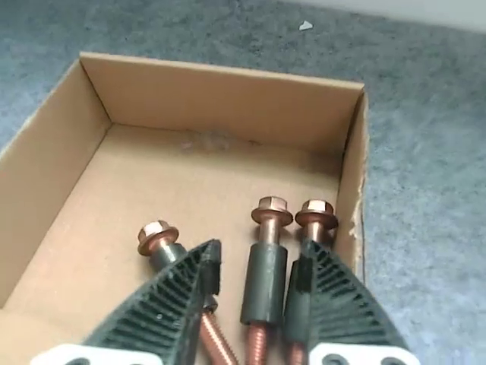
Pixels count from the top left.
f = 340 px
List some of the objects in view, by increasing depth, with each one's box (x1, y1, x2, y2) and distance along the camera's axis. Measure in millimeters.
copper bolt: [137, 221, 238, 365]; 158 mm
copper bolt: [295, 199, 338, 243]; 161 mm
copper bolt: [247, 196, 293, 365]; 164 mm
cardboard box: [0, 53, 368, 364]; 212 mm
white paper scrap: [298, 21, 313, 30]; 271 mm

